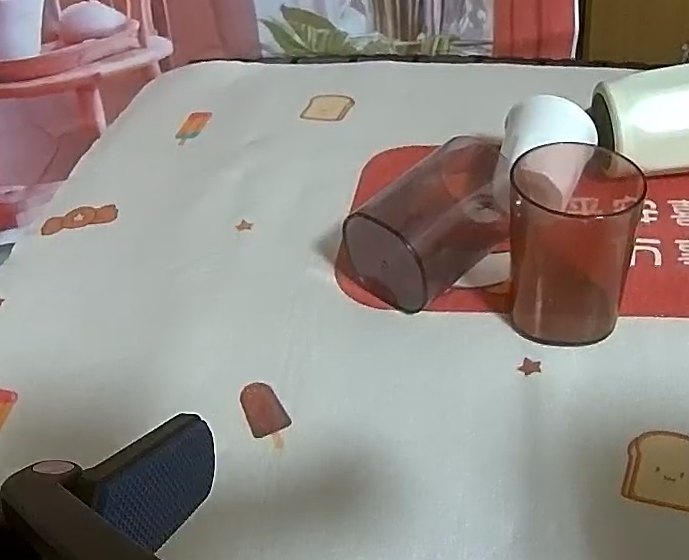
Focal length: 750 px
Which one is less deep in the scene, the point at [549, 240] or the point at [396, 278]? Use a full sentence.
Checking the point at [549, 240] against the point at [396, 278], the one with less depth is the point at [549, 240].
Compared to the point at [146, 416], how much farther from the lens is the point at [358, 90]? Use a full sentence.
The distance from the camera to the point at [358, 90] exceeds that to the point at [146, 416] by 25.2 centimetres.
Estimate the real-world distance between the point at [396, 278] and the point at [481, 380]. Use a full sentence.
Going straight from the point at [396, 278] to the point at [481, 380] covers 7.4 centimetres.
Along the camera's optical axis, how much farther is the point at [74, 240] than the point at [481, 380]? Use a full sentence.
How much farther the point at [74, 240] is than the point at [481, 380] from the camera: 13.3 centimetres.
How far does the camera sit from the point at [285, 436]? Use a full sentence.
The camera depth at the point at [285, 436] is 36.7 centimetres.
